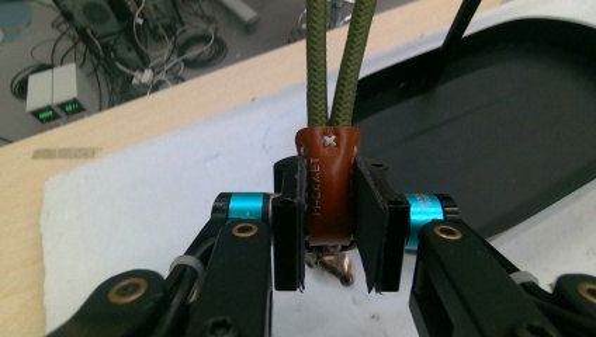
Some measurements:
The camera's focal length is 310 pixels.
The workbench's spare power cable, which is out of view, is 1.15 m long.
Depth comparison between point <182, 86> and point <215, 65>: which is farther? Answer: point <215, 65>
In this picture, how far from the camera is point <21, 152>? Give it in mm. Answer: 300
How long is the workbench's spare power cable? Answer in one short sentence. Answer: The spare power cable is 1.15 m long.
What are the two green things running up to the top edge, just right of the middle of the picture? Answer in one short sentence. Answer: They are lengths of braided cord.
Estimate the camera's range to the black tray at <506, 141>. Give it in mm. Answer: 253
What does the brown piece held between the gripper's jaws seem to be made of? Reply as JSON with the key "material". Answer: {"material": "leather"}
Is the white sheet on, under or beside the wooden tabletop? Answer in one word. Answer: On
